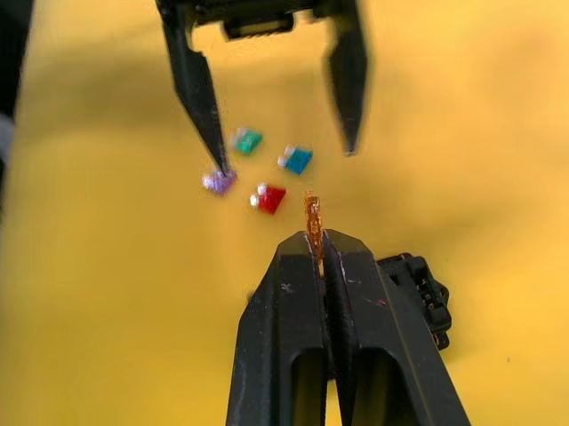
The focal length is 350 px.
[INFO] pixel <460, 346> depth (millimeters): 172
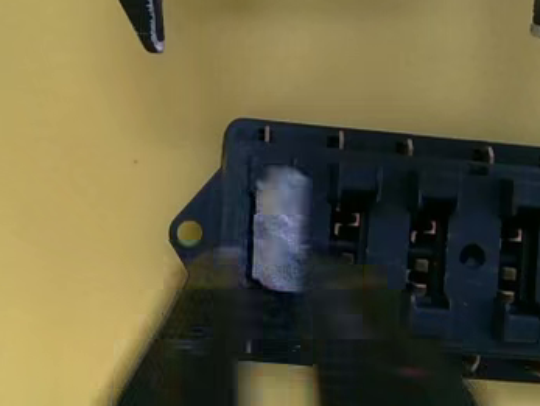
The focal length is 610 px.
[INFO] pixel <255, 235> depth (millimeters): 108
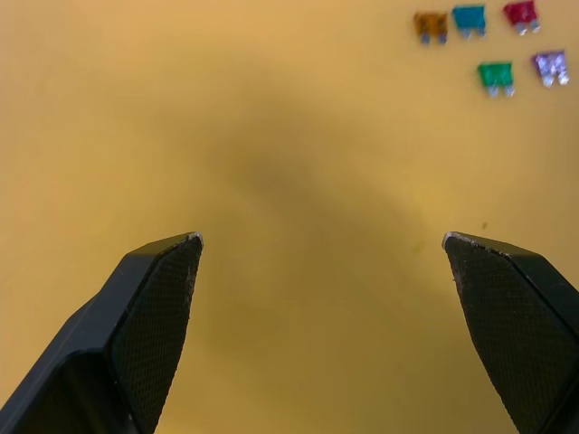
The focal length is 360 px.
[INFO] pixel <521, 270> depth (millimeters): 71
